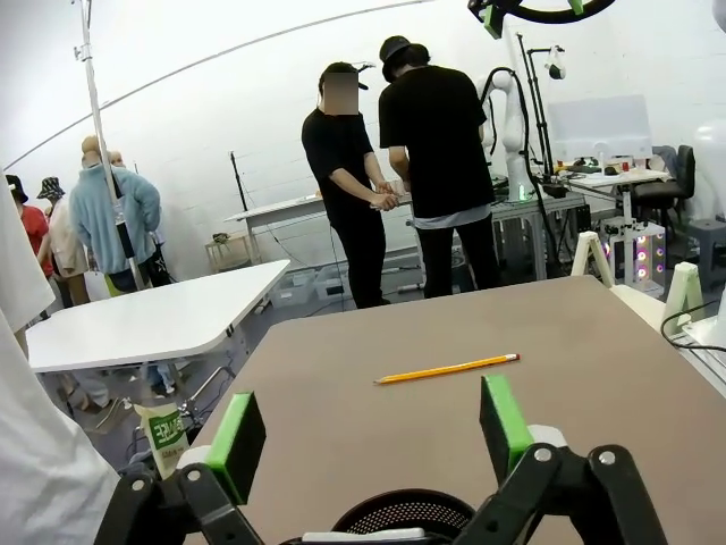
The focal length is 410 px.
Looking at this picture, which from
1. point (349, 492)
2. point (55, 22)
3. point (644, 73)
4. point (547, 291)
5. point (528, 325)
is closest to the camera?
point (349, 492)

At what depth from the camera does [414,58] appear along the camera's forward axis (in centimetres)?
163.4

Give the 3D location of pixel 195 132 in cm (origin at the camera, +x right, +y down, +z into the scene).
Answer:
(-182.5, -162.3, 400.6)

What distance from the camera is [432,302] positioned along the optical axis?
0.713m

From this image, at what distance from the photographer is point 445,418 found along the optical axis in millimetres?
413

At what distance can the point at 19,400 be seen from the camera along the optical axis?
0.325 meters

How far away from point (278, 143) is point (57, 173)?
326.1cm

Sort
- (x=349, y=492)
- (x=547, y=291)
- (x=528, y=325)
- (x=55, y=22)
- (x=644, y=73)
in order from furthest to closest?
1. (x=55, y=22)
2. (x=644, y=73)
3. (x=547, y=291)
4. (x=528, y=325)
5. (x=349, y=492)

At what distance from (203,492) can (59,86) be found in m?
6.043

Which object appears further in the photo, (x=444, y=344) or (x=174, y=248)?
(x=174, y=248)

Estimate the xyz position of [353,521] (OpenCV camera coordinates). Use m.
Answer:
(-0.006, 0.132, 0.201)

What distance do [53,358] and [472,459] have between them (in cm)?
105.0

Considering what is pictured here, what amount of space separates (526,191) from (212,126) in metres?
3.342

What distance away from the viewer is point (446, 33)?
11.180 feet

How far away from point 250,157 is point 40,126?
3331 mm

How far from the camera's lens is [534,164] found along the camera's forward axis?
2.540 metres

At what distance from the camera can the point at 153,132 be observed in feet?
13.263

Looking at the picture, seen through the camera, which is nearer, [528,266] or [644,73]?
[528,266]

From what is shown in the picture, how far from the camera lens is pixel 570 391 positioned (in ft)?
1.305

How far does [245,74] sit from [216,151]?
88.3 cm

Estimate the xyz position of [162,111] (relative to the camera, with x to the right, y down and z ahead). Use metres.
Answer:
(-2.253, -1.905, 3.955)

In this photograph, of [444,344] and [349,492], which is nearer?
[349,492]

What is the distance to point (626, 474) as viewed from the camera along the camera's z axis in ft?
0.264
